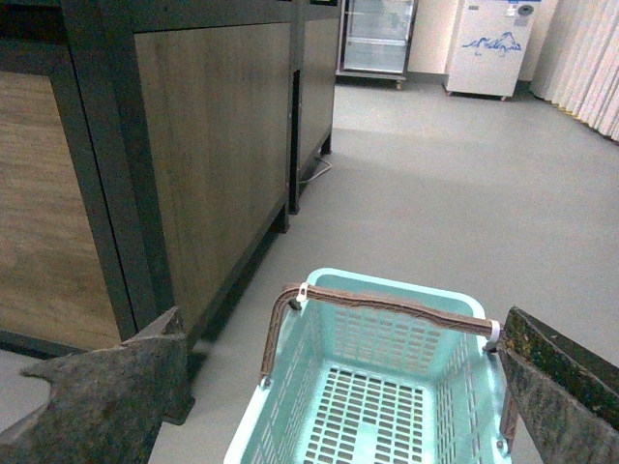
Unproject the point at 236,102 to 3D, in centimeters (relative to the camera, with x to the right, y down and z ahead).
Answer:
(-12.0, -22.2, 63.9)

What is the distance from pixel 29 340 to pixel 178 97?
1.546ft

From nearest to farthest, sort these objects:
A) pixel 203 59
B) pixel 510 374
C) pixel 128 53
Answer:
pixel 510 374 < pixel 128 53 < pixel 203 59

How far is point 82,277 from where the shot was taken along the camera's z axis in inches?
20.17

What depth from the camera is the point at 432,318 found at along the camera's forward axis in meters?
0.417

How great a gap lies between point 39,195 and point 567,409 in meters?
0.538

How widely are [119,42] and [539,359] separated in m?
0.403

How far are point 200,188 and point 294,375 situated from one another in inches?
11.82

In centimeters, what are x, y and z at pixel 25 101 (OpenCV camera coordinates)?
(-28.9, -13.9, 39.0)

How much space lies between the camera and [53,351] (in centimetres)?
61.0

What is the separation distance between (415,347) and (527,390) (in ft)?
1.962

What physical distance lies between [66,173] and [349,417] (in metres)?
0.540

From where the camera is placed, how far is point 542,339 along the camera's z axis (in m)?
0.085

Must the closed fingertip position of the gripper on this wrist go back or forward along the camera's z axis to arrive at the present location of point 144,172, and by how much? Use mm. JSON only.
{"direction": "forward", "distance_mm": 318}

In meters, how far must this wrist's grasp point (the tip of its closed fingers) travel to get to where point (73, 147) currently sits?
0.411

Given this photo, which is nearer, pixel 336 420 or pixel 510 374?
pixel 510 374

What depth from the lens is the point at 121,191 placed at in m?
0.413

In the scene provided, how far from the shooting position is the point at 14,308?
1.926 ft

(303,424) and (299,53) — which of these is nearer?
(303,424)

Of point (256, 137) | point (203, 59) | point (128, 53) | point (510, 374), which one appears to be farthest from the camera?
point (256, 137)

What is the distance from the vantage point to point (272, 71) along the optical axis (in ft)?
2.597

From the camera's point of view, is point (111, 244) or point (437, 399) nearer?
point (111, 244)

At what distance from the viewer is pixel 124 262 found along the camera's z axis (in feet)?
1.527

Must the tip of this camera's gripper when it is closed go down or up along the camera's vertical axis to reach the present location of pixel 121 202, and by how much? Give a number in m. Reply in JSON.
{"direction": "up", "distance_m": 0.059}

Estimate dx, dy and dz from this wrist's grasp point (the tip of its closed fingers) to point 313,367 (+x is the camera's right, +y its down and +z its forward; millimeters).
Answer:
(0, 199, 549)

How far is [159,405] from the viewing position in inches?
3.26

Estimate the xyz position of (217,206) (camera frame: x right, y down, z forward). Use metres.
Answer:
(-0.147, -0.049, 0.620)
